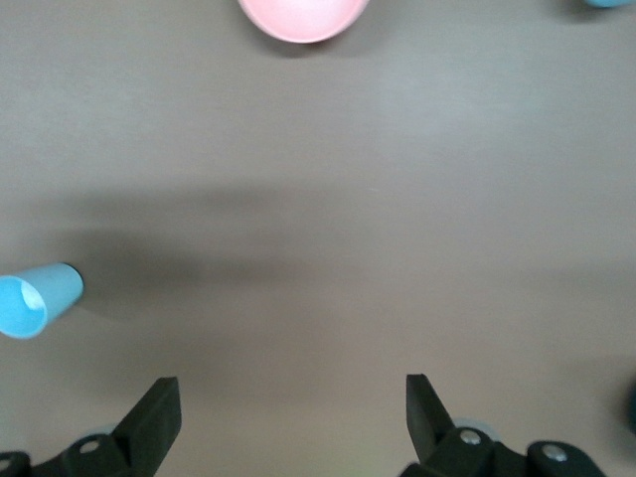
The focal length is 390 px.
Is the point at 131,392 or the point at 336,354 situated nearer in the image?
the point at 336,354

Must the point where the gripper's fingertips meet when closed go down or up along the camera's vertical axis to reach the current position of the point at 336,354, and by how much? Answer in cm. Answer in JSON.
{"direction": "down", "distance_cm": 9.4}

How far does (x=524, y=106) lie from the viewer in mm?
423

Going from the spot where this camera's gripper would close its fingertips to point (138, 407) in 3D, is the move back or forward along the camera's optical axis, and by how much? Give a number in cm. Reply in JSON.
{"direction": "back", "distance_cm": 4.0}

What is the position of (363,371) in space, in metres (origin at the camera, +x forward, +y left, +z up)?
(0.523, -0.058, -0.179)

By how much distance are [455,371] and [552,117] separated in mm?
334

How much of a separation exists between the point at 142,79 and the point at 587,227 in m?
0.550

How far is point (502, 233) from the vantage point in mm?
461

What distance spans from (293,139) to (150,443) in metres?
0.374

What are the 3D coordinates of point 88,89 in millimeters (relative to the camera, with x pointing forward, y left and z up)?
(448, 272, 177)

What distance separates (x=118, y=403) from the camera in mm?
564

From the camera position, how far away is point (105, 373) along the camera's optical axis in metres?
0.551

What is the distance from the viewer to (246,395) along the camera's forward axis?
54.5 cm

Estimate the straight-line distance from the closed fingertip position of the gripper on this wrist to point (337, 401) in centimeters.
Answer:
41.2

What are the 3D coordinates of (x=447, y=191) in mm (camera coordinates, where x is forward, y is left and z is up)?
(452, -150, 57)

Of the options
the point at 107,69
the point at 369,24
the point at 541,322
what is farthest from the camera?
the point at 541,322

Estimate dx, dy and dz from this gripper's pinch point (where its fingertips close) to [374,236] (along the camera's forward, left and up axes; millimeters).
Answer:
(308, -77, 65)

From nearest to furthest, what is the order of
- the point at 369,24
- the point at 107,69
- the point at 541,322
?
the point at 369,24 < the point at 107,69 < the point at 541,322

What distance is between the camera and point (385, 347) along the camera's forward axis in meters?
0.511

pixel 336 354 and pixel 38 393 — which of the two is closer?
pixel 336 354

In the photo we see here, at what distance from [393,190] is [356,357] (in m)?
0.229

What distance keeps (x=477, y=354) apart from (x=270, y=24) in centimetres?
46.6

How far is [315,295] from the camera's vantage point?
0.498 m

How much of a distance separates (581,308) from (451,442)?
0.479m

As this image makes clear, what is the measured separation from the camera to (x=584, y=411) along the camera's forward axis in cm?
51.7

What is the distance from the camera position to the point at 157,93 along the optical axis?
0.445 meters
